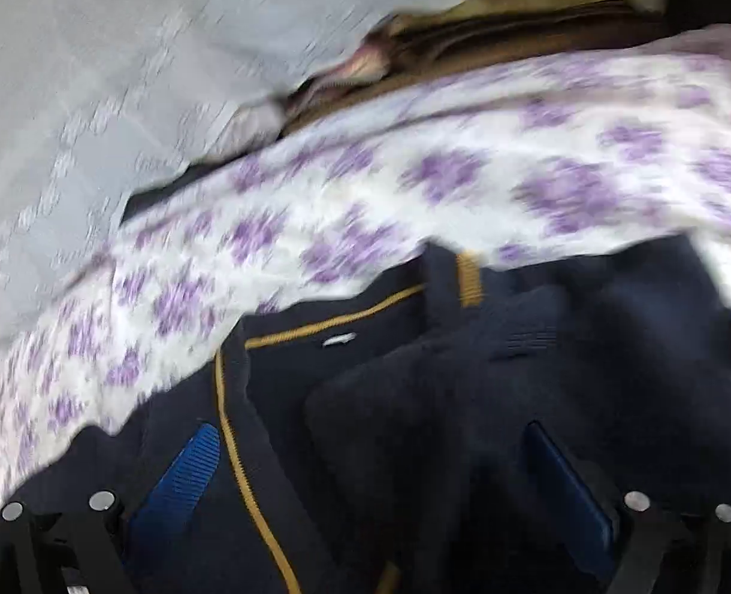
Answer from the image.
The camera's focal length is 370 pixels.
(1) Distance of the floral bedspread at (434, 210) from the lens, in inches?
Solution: It's about 9.4 in away.
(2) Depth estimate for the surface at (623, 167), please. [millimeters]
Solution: Its depth is about 191 mm.
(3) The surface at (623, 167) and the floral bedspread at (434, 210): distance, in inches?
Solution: 5.4 in or so.
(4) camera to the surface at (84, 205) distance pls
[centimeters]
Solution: It's 44.9 cm away.
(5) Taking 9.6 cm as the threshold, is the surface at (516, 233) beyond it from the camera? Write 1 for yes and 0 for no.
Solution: 1
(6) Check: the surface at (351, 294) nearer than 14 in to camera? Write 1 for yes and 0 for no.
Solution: 1
